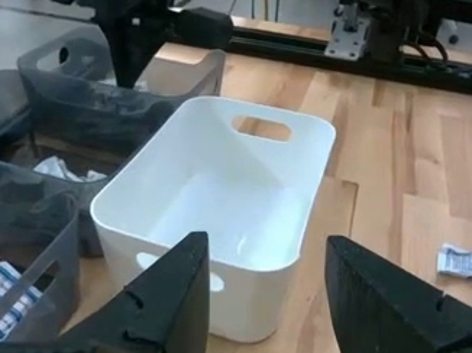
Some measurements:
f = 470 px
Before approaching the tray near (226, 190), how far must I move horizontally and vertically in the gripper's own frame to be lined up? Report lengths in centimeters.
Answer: left 1.5 / down 11.5
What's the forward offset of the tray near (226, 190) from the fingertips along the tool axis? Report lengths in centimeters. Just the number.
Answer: 32.1
